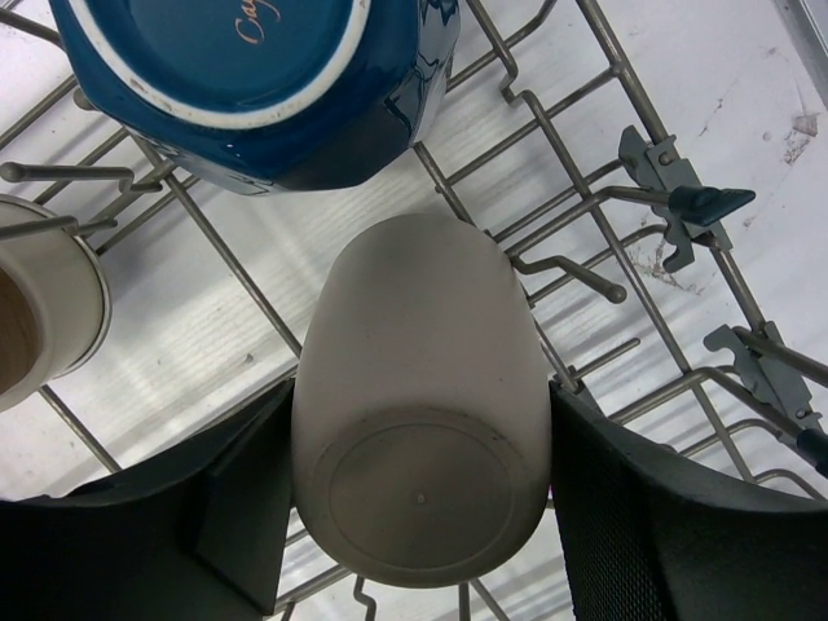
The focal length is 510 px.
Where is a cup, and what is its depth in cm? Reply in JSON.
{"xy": [421, 432], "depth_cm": 9.7}
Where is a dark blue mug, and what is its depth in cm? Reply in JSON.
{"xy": [265, 96], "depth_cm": 8.0}
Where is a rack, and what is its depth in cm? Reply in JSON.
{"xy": [769, 368], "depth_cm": 16.2}
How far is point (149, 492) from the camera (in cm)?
6.9
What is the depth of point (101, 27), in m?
0.076
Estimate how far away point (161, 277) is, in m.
0.249
